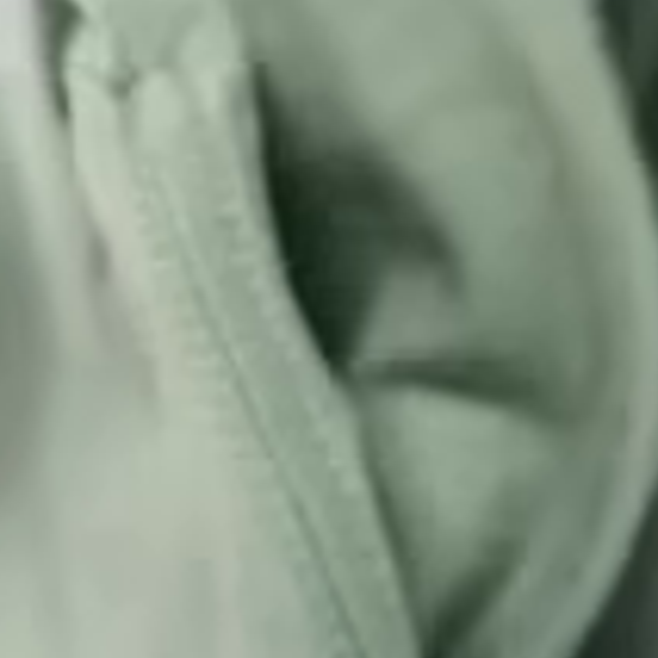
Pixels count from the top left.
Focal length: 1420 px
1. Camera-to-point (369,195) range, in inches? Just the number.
6.5
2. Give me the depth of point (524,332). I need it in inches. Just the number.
6.2
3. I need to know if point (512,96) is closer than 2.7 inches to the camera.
No
